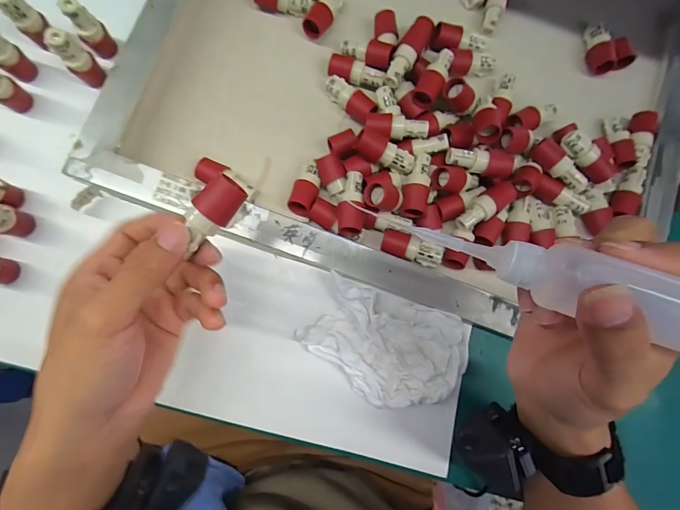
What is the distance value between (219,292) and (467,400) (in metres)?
0.234

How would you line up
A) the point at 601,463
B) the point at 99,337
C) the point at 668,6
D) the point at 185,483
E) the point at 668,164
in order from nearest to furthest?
the point at 99,337 < the point at 601,463 < the point at 185,483 < the point at 668,164 < the point at 668,6

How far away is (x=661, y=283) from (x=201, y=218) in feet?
0.702

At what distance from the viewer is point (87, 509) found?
187 mm

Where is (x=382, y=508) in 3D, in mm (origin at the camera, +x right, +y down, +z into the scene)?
(47, 279, 379)

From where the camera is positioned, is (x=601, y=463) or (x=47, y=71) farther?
(x=47, y=71)

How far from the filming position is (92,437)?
17.1 centimetres

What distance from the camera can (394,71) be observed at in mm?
304

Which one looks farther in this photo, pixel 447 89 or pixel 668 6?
pixel 668 6

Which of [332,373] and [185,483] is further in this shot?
[332,373]

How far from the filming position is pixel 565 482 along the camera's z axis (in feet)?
0.690

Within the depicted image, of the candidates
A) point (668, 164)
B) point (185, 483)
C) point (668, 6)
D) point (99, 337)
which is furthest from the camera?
point (668, 6)

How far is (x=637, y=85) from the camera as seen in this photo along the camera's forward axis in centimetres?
35.7

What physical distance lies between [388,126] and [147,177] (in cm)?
20.6

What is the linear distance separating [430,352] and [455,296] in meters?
0.054

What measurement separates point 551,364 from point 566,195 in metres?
0.205

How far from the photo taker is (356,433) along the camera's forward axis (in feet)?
0.986

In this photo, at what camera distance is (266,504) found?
33.9cm

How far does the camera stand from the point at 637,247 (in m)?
0.145

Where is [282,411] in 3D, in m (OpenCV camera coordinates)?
(-0.050, 0.136, 0.300)

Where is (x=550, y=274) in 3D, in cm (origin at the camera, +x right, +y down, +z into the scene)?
(8.9, 0.8, 14.6)

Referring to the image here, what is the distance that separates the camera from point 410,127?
291mm

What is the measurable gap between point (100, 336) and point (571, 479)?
0.890ft
